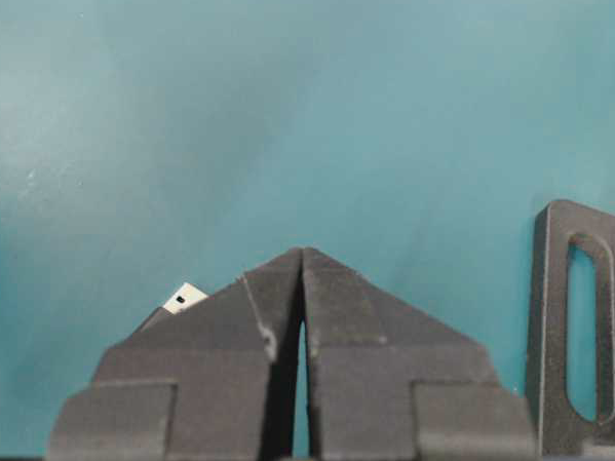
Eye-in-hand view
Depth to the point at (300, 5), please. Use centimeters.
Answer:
about 28.5 cm
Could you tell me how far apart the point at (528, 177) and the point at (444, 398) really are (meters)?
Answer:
about 0.204 m
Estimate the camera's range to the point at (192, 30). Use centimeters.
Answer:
about 26.2 cm
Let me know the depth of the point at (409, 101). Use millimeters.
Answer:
about 268 mm
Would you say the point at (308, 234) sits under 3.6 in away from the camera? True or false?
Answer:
false
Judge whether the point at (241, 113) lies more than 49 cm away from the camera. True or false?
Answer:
false
